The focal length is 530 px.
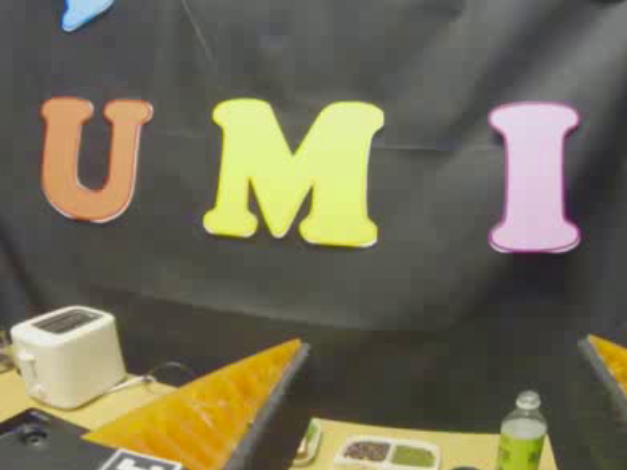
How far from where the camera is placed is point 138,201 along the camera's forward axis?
1.080 m

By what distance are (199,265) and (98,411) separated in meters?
0.409

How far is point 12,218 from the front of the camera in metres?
1.170

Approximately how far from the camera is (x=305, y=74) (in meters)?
1.008

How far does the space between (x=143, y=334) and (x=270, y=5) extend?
0.855 metres

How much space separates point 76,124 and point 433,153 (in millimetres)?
814

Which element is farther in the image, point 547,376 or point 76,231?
point 76,231

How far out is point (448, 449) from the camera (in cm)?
78.6

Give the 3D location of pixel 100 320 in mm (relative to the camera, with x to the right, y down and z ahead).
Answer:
(-433, 203, 969)

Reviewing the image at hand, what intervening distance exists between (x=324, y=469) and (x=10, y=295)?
948mm

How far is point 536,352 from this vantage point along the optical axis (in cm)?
91.0

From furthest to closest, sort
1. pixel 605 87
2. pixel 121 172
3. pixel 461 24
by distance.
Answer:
pixel 121 172, pixel 461 24, pixel 605 87

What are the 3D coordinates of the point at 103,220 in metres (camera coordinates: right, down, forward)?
(-0.477, -0.019, 1.105)

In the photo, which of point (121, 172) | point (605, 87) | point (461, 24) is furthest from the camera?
point (121, 172)

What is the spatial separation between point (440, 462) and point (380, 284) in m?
0.399

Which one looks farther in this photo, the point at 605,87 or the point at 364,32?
the point at 364,32

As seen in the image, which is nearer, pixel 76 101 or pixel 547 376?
pixel 547 376

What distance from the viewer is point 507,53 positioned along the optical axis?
2.849 ft

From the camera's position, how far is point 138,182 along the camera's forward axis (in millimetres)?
1074

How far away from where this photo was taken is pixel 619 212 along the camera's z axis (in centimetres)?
83.5

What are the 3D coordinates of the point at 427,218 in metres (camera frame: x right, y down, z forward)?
(0.211, -0.032, 0.950)

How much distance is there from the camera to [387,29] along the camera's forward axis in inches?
37.44

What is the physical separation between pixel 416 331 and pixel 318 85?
0.582 m
